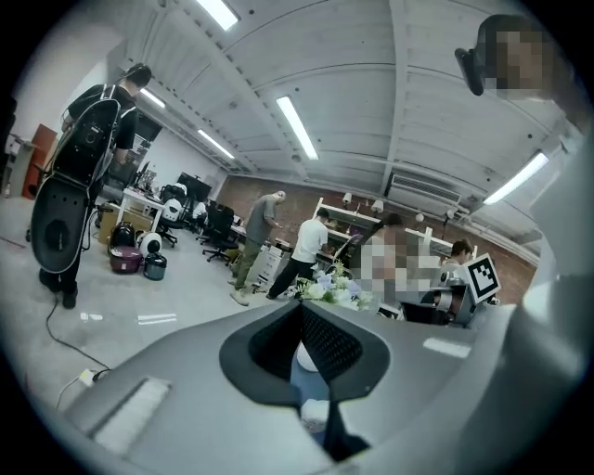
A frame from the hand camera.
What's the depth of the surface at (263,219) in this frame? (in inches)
75.3 in
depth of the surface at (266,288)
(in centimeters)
239.0 cm
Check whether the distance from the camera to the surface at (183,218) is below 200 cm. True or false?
False
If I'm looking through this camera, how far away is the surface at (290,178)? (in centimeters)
385.9 cm
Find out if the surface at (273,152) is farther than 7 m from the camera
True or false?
False
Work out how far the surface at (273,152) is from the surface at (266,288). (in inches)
122.6 in
